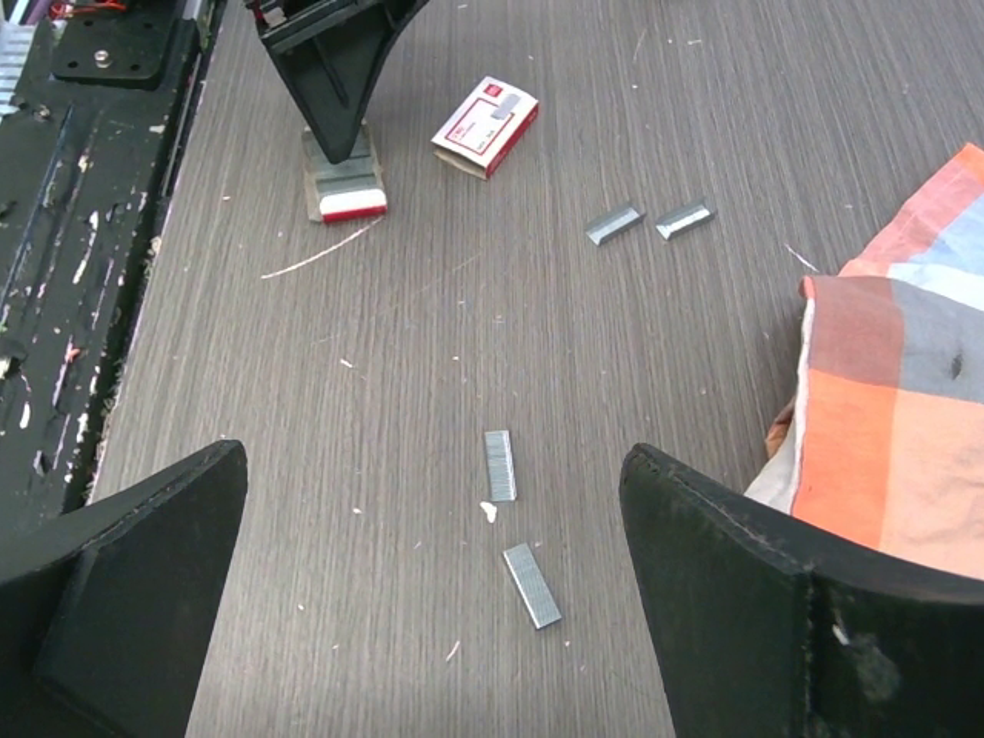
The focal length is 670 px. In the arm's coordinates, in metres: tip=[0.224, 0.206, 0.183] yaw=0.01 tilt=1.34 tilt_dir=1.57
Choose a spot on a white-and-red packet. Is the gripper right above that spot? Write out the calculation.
White-and-red packet: pixel (478, 137)
Going straight down, the gripper lands at: (406, 587)
Gap right in the picture ≈ 0.038 m
Gap up in the picture ≈ 0.262 m
Picture right, in the arm's axes = (cos(yaw), sin(yaw)) = (cos(0.01), sin(0.01)) = (1.000, 0.010)
Picture up, in the arm's axes = (-sin(yaw), cos(yaw)) = (-0.010, 1.000)
Move = gap right × picture right + gap up × picture up = 0.038 × (1.000, 0.010) + 0.262 × (-0.010, 1.000) = (0.035, 0.262) m
New position = tip + move = (0.224, 0.206) + (0.035, 0.262) = (0.259, 0.468) m
Length of the move = √(0.035² + 0.262²) = 0.264 m
Lined up (within 0.02 m)? 0.264 ≥ 0.02, so no
